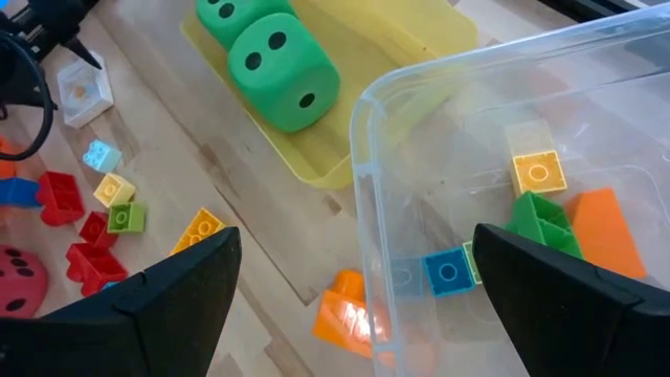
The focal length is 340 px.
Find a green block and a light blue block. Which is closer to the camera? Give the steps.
Green block: pixel (285, 74), depth ≈ 28.5 cm
Light blue block: pixel (103, 155), depth ≈ 41.3 cm
Compare the depths: 28.5 < 41.3
Answer: green block
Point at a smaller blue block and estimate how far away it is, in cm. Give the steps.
Location: (445, 263)
Edge pixels: (443, 251), (454, 293)
Apparent size = √((454 − 443)² + (293 − 251)²) = 43 px
True size ≈ 3.3 cm
Depth = focal length × true size ÷ apparent size = 340 × 3.3 ÷ 43 = 26.1 cm
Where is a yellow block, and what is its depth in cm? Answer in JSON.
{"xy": [205, 225], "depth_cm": 34.6}
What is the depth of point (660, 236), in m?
0.250
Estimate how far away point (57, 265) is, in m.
0.416
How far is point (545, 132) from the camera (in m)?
0.289
